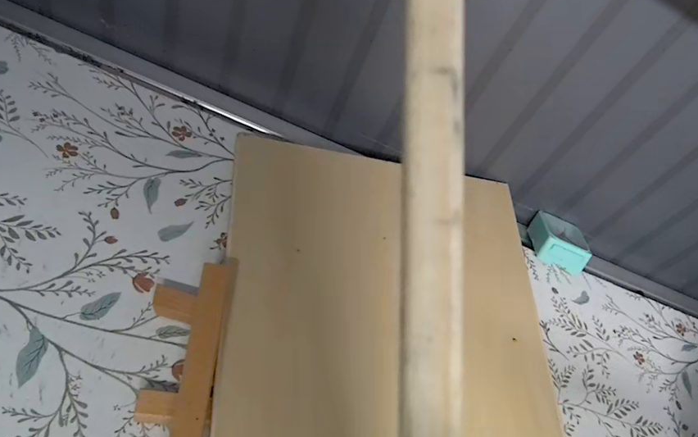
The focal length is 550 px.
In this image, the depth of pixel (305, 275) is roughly 46.7 cm.
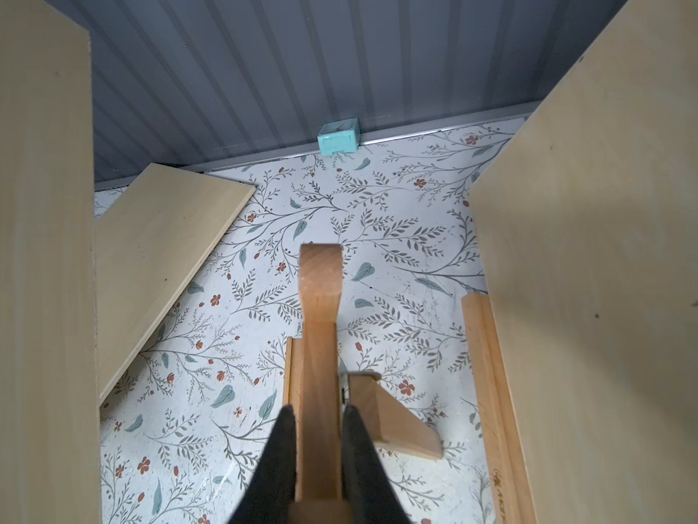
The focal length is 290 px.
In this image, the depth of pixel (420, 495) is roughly 27.8 cm.
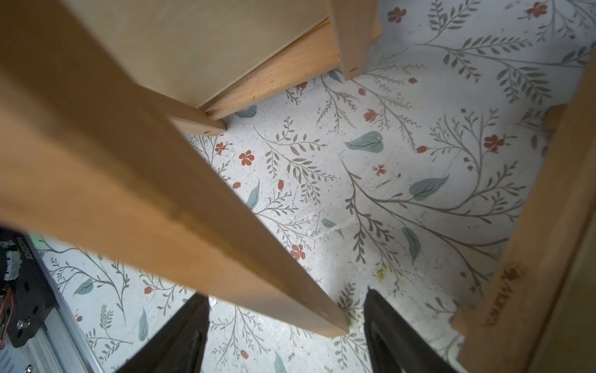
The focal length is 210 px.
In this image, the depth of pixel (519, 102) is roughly 16.7 cm.
